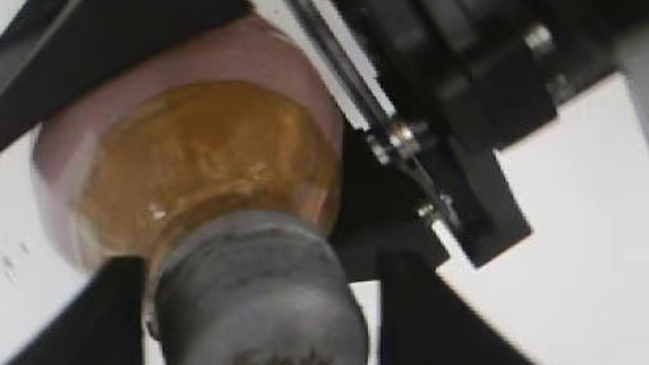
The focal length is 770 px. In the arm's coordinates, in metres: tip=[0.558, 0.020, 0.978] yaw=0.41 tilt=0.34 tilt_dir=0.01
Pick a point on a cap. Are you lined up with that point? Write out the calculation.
Cap: pixel (258, 335)
Spot straight below the gripper: (266, 318)
Offset right in the image ~ -0.005 m
Offset up in the image ~ 0.010 m (measured in the arm's xy plane; from this camera angle, the point appears below the landing spot)
Image right, in the arm's axes = (cos(yaw), sin(yaw)) = (cos(0.41), sin(0.41)) = (0.917, 0.399)
Image up, in the arm's axes = (-sin(yaw), cos(yaw)) = (-0.399, 0.917)
Move = offset right * image right + offset up * image up = -0.005 * (0.917, 0.399) + 0.010 * (-0.399, 0.917) = (-0.009, 0.007) m
Target = tip + move = (0.558, 0.020) + (-0.009, 0.007) = (0.549, 0.027) m
Length of the move = sqrt((-0.009)**2 + 0.007**2) = 0.011 m
Lined up (within 0.02 m)? 0.011 < 0.02, so yes
